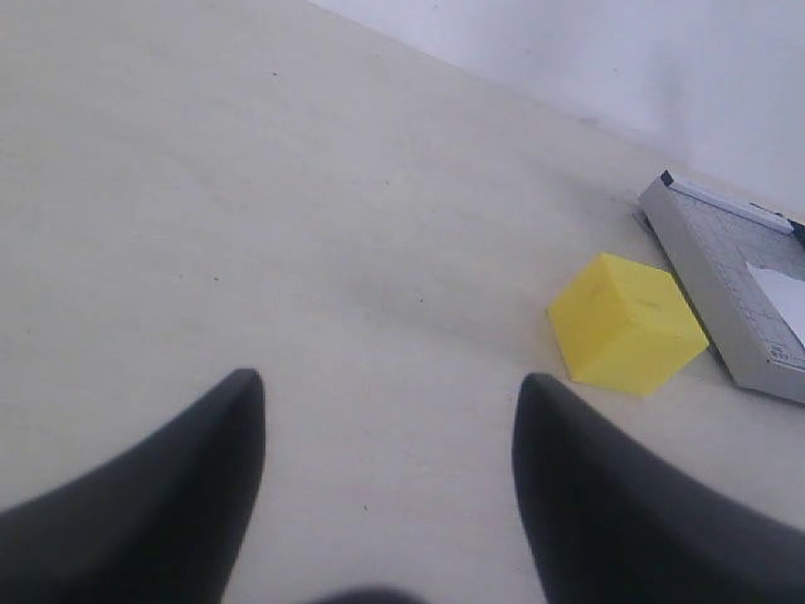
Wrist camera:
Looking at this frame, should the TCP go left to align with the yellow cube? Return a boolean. False
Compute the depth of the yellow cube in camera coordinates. Approx. 353mm
